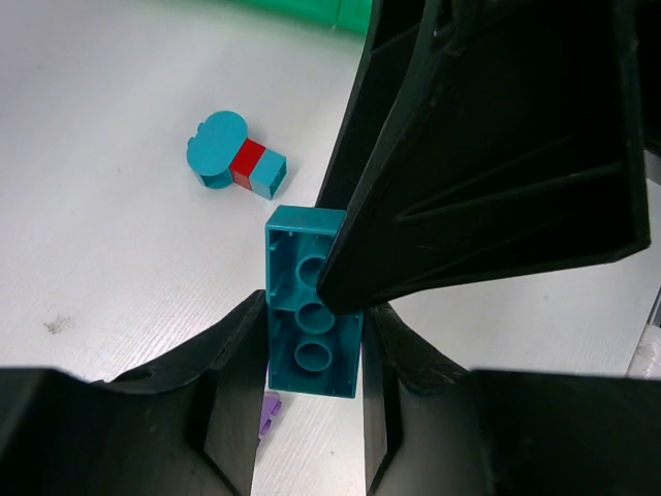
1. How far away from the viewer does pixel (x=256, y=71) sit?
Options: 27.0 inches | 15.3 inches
15.3 inches
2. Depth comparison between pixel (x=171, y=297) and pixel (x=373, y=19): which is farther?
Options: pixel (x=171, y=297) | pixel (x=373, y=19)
pixel (x=171, y=297)
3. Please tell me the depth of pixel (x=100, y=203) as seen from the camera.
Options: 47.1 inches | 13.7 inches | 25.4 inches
13.7 inches
